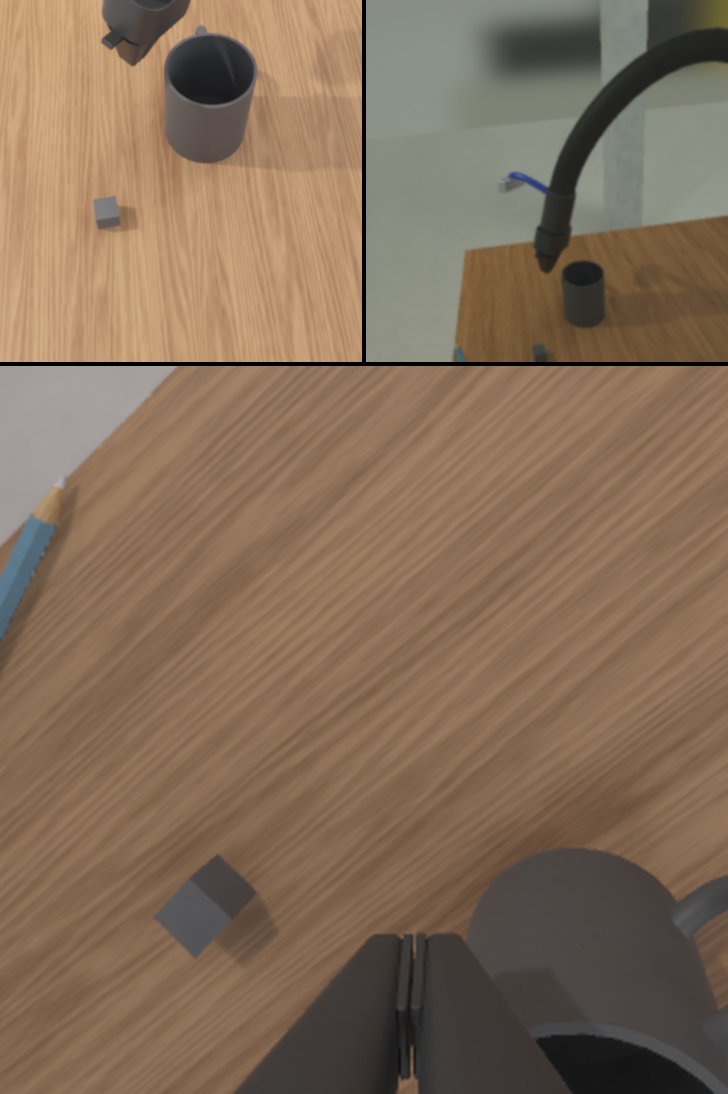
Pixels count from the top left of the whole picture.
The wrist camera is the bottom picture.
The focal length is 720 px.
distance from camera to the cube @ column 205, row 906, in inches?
11.0 inches.

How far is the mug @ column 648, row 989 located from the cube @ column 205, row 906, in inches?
6.3 inches.

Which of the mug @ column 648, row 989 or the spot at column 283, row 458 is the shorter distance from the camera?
The mug @ column 648, row 989.

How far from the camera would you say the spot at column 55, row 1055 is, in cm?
34.2 centimetres.

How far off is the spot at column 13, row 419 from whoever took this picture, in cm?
120.4 centimetres.

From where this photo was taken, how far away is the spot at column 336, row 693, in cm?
27.1 centimetres.

